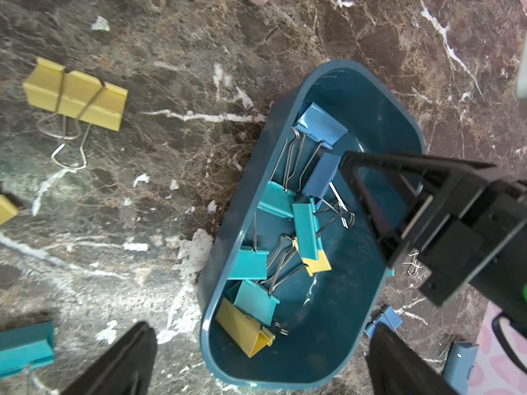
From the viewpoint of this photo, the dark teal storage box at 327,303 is 26.7 centimeters away.
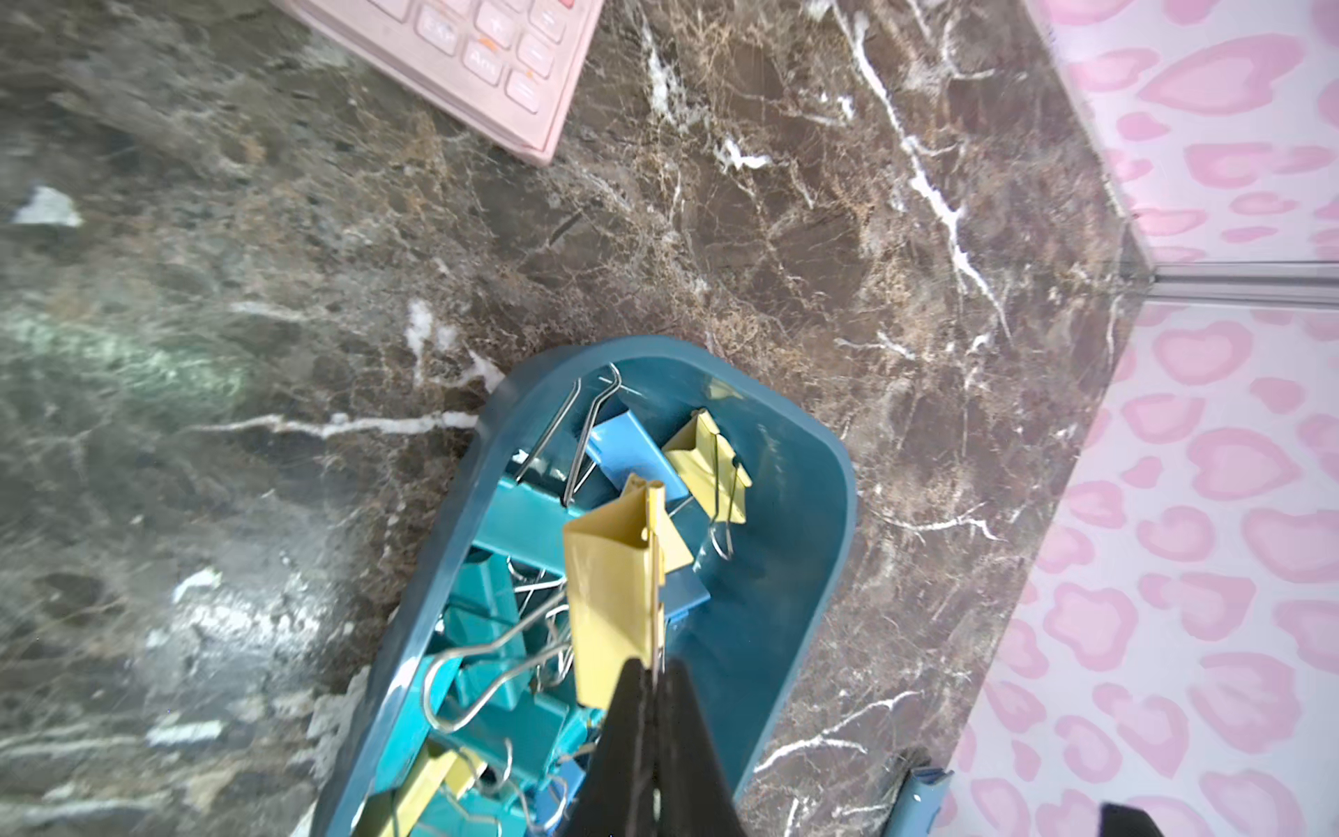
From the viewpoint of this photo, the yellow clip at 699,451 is 20.7 centimeters away.
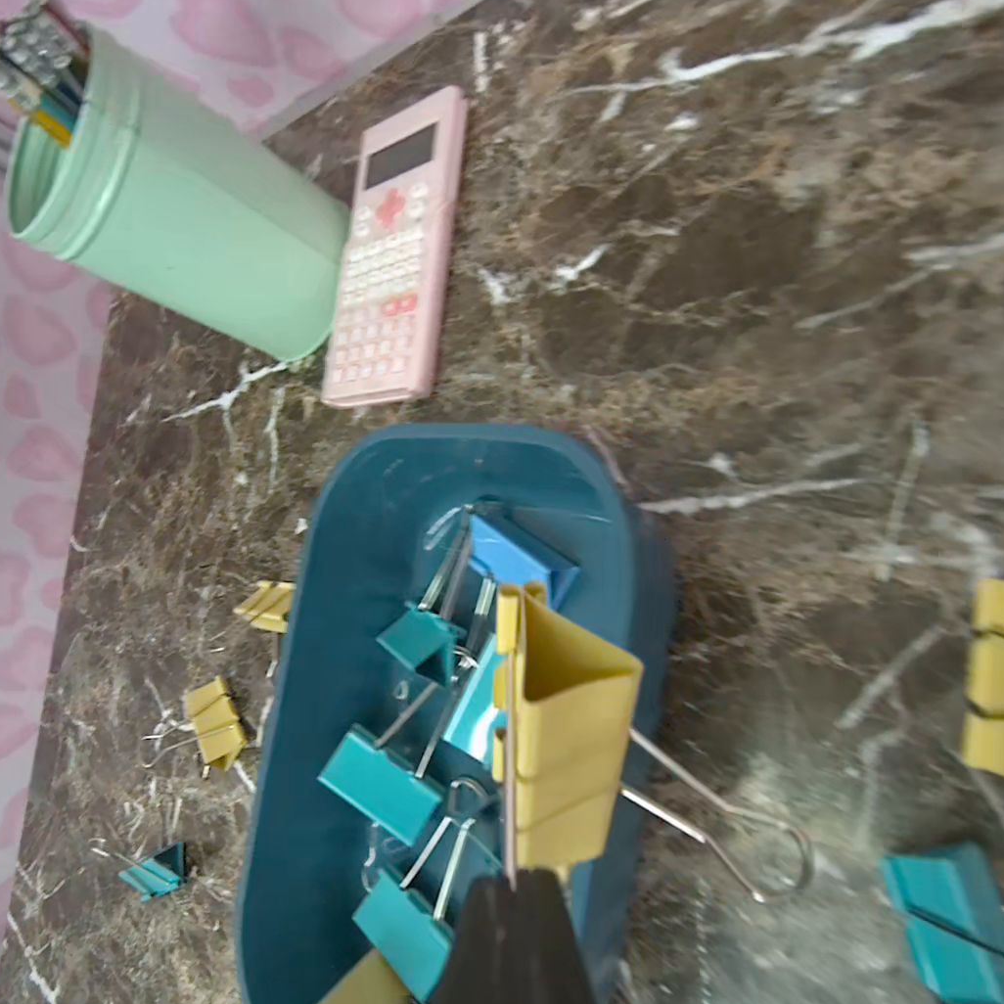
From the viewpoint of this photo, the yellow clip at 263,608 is 39.4 centimeters away.
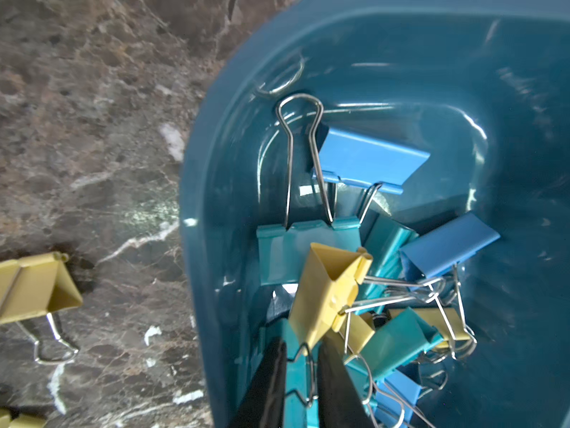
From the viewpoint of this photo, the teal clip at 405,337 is 12.7 centimeters away.
